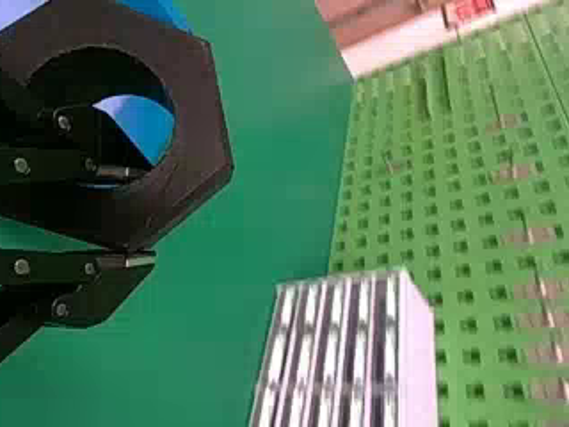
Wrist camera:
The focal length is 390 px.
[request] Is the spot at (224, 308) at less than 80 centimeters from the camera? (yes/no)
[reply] Yes.
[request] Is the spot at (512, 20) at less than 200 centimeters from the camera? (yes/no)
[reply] Yes.
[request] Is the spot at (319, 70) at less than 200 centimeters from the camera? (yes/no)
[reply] Yes.
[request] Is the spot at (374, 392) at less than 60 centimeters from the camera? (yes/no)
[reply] Yes.
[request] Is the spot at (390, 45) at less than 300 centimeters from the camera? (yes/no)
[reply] Yes.
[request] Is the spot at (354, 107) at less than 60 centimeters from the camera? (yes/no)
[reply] No.
